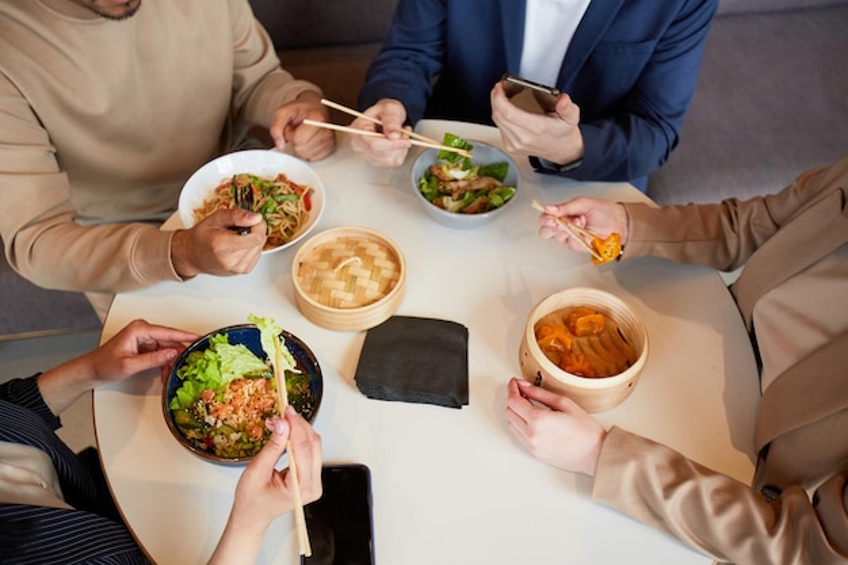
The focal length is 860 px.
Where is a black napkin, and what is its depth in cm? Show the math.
Pixel: (416, 362)
Edges: (359, 359), (468, 365)
Size in the image = sqrt((468 - 359)^2 + (365 - 359)^2) = 109 px
True size ≈ 13.1 cm
Depth = focal length * true size / size in the image = 860 * 13.1 / 109 = 103.4 cm
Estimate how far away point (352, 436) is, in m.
1.00
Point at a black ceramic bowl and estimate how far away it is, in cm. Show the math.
Pixel: (255, 347)
Edges: (165, 415), (314, 357)
Size in the image = sqrt((314 - 165)^2 + (415 - 357)^2) = 160 px
True size ≈ 18.8 cm
Depth = focal length * true size / size in the image = 860 * 18.8 / 160 = 101.0 cm
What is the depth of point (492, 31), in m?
1.38
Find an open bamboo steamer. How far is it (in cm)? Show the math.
Pixel: (579, 384)
Edges: (527, 321), (638, 378)
Size in the image = sqrt((638 - 527)^2 + (378 - 321)^2) = 125 px
True size ≈ 14.5 cm
Depth = focal length * true size / size in the image = 860 * 14.5 / 125 = 99.8 cm
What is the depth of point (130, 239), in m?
1.12
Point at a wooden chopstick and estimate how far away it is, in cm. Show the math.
Pixel: (290, 450)
Edges: (277, 339), (306, 556)
Size in the image = sqrt((306 - 277)^2 + (556 - 339)^2) = 219 px
True size ≈ 23.3 cm
Depth = focal length * true size / size in the image = 860 * 23.3 / 219 = 91.5 cm
